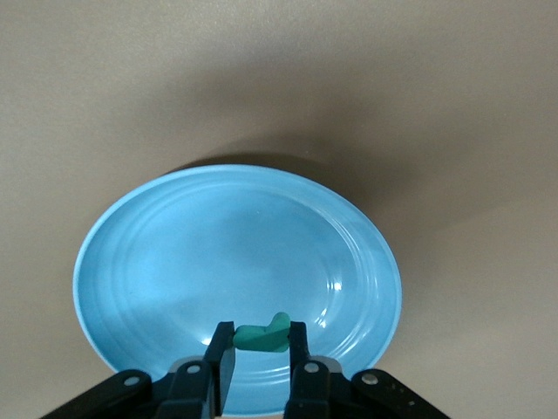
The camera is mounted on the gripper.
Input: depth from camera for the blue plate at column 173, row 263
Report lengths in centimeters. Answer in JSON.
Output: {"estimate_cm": 21.1}
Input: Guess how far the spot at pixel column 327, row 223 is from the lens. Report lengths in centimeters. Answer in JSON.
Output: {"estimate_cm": 19.6}
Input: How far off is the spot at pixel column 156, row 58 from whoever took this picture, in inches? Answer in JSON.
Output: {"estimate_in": 6.5}
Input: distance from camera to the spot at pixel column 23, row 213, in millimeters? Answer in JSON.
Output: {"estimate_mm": 198}
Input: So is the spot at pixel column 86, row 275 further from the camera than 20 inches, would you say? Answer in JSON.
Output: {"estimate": false}
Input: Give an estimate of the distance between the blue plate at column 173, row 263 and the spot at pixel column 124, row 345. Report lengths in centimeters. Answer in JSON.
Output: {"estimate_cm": 7.0}
